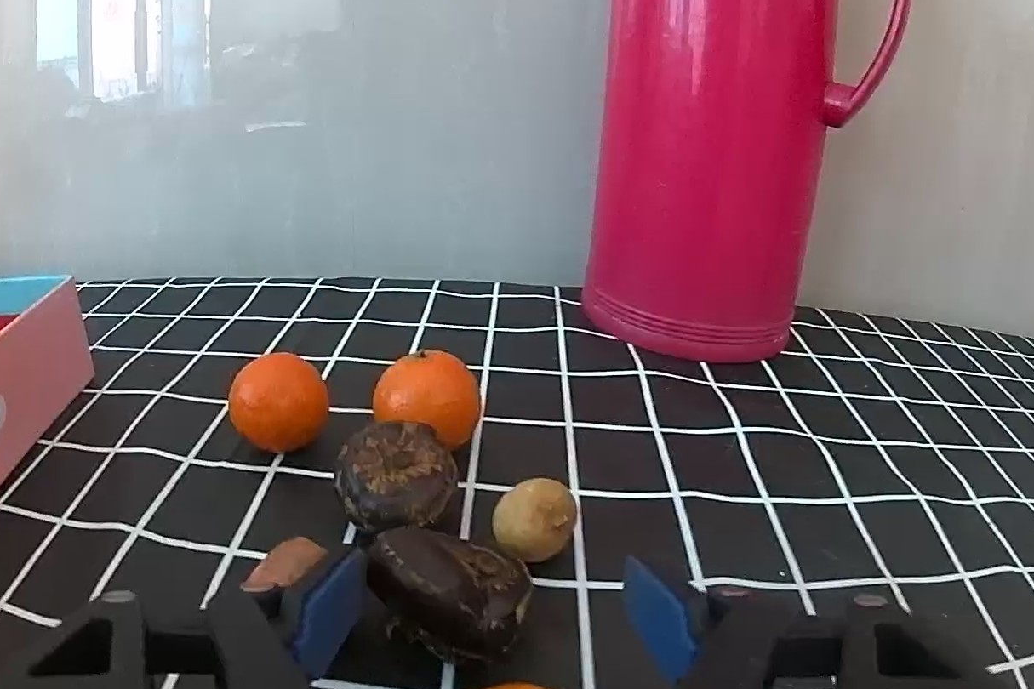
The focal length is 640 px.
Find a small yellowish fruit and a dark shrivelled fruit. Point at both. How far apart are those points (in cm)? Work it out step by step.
Small yellowish fruit: pixel (534, 520), depth: about 19.0 cm
Dark shrivelled fruit: pixel (450, 592), depth: about 15.1 cm
Difference across the image: about 2.5 cm
Depth difference = 19.0 - 15.1 = 3.9 cm
Straight-line distance = sqrt(difference across the image^2 + depth difference^2) = sqrt(2.5^2 + 3.9^2) = 4.6 cm
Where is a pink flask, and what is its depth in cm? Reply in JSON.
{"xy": [716, 90], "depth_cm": 27.2}
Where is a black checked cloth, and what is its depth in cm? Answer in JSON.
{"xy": [895, 515], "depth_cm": 22.2}
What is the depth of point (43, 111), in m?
0.377
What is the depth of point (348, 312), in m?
0.365
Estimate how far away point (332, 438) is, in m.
0.256
